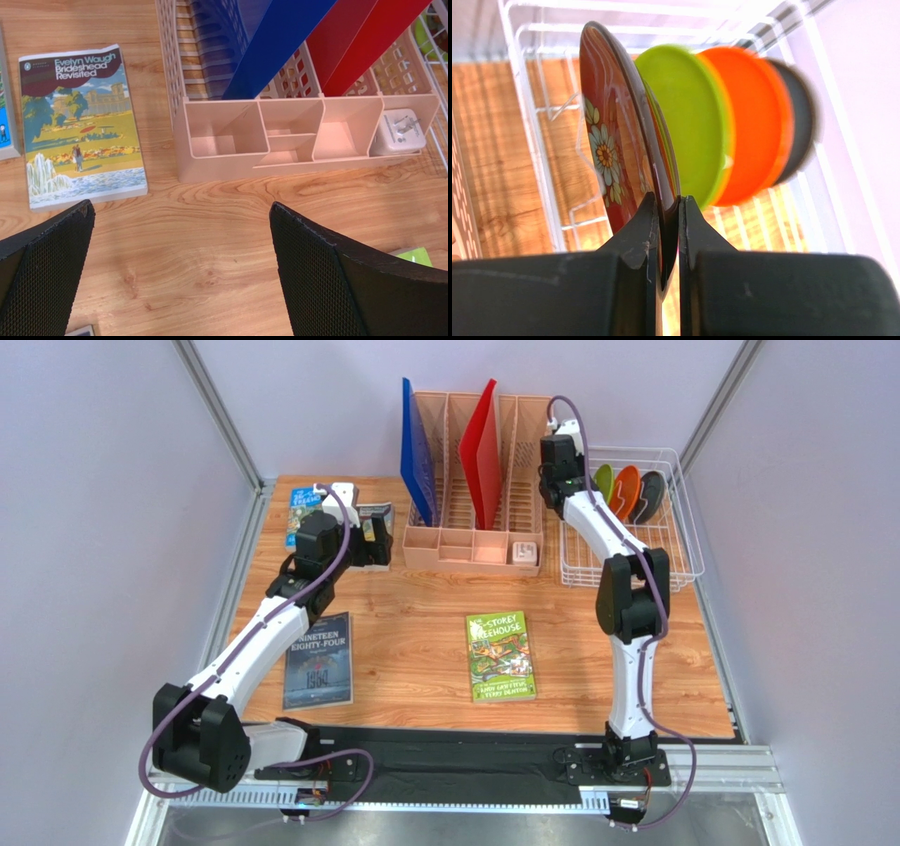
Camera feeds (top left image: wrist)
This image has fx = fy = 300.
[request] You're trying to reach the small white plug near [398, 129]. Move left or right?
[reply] Pretty sure it's right.
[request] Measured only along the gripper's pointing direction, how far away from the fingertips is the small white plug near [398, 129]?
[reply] The small white plug near [398, 129] is 8.0 inches ahead.
